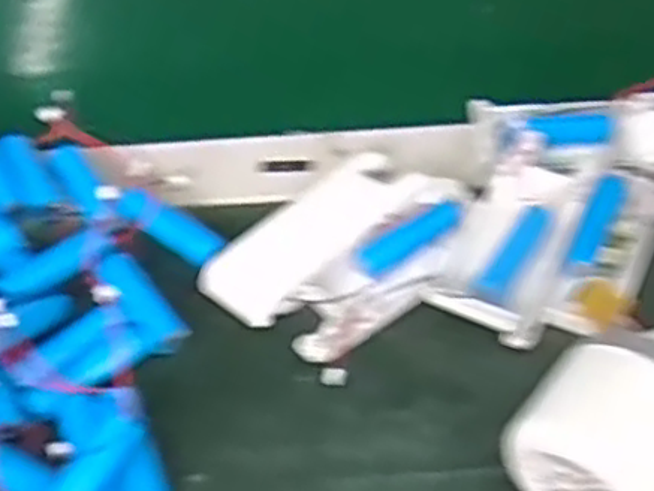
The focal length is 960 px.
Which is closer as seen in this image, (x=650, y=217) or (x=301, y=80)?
(x=650, y=217)

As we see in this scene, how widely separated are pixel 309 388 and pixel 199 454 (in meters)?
0.049

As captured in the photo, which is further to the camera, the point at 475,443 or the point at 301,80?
the point at 301,80

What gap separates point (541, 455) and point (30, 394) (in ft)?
0.636

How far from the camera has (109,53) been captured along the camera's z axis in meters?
0.856

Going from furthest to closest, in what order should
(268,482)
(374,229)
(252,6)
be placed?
(252,6), (374,229), (268,482)

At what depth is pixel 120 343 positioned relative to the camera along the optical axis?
38.7 cm

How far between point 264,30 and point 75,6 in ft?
0.563

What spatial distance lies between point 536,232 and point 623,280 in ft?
0.139

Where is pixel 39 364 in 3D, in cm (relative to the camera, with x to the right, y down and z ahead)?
(-11.2, 4.6, 37.7)

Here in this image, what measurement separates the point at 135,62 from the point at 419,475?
603mm

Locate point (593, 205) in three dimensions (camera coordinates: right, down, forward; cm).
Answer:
(11.6, -1.7, 41.2)

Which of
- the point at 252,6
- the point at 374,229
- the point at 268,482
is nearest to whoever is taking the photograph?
the point at 268,482

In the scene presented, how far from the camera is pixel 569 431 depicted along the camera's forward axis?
0.314m

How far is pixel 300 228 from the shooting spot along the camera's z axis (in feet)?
1.334

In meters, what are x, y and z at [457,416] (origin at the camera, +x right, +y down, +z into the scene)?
(0.051, 0.067, 0.370)

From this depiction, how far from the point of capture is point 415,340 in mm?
389

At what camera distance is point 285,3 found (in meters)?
0.898

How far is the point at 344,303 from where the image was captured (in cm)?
39.7

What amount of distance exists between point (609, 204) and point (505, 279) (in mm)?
67

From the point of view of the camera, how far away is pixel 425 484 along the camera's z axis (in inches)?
13.99

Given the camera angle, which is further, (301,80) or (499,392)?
(301,80)

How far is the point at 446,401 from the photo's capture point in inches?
14.73
